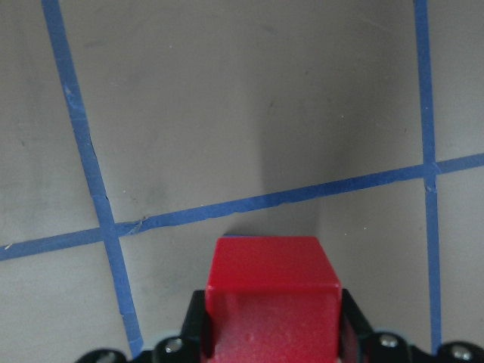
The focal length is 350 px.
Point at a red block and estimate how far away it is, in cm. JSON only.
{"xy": [273, 293], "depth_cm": 12.9}
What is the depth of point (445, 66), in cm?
25.1
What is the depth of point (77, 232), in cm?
23.5
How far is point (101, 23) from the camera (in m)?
0.214
